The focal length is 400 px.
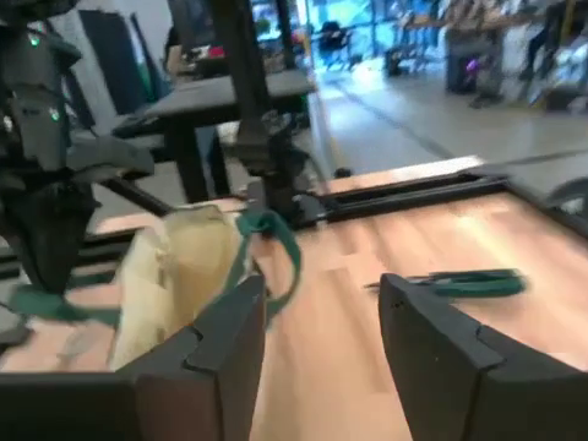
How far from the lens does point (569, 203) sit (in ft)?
1.869

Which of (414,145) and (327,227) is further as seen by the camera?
(414,145)

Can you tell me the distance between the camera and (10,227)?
28.1 cm

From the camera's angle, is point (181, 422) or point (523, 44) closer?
point (181, 422)

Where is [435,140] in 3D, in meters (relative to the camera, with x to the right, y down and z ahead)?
(1.278, -0.726, 3.612)

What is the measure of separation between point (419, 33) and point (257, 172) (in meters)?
5.561

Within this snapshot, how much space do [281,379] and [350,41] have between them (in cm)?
569.7

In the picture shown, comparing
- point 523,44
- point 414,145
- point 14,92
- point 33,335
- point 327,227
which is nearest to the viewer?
point 14,92

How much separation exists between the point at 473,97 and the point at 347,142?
6.353 ft

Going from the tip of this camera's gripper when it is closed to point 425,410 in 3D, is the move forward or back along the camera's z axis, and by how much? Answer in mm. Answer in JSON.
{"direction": "back", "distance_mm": 30}

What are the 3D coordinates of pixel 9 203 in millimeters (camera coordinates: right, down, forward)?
(-205, -12, 280)

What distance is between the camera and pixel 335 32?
534.9 centimetres

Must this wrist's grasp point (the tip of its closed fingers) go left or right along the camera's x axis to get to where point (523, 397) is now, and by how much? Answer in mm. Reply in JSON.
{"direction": "right", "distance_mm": 21}

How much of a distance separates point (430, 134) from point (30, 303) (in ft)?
12.884

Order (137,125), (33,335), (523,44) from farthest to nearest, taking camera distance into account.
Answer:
(523,44) → (137,125) → (33,335)

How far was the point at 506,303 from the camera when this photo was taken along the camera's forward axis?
0.430 metres

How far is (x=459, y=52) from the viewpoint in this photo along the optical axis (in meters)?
4.750

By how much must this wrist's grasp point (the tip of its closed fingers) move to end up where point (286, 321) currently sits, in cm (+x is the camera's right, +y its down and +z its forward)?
(-1.8, 9.6, 34.3)

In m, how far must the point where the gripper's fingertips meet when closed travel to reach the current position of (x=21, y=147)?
0.261

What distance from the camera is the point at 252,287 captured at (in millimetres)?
94

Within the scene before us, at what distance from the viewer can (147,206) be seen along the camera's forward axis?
60.2 cm

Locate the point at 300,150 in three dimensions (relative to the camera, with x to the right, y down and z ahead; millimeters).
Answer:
(10, -109, 616)

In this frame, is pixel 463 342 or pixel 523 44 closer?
pixel 463 342

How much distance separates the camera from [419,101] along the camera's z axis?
4.897m

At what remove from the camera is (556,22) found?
4.004m

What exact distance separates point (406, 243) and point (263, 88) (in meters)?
0.293

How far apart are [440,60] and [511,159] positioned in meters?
3.023
